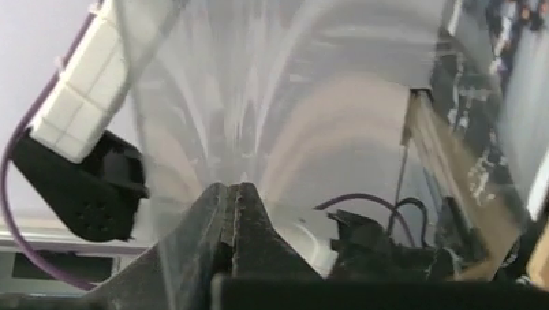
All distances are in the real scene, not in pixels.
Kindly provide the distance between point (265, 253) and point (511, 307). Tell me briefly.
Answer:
roughly 6.3cm
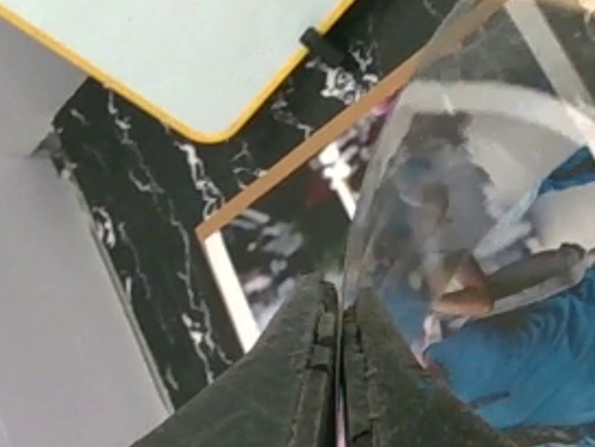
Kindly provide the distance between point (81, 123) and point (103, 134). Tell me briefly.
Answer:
roughly 3.1cm
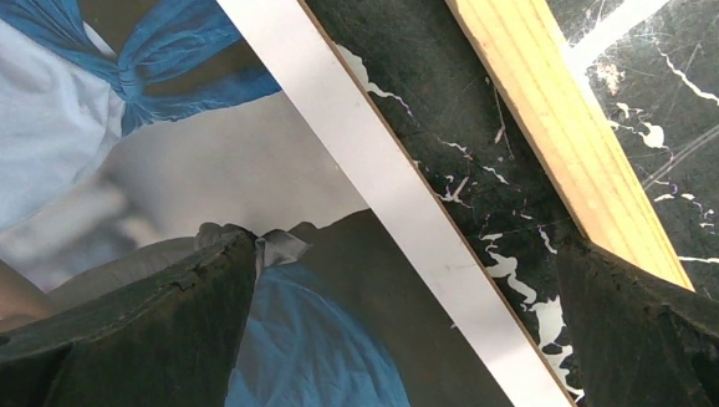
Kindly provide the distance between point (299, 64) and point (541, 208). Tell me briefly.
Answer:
roughly 7.7cm
